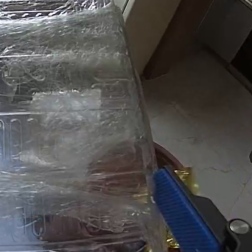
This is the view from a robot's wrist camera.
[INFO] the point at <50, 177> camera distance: 3.9 in
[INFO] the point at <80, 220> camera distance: 3.9 in
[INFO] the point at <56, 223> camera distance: 3.8 in
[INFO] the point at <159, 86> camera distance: 82.6 in
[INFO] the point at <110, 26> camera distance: 5.2 in
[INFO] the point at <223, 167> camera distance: 71.6 in
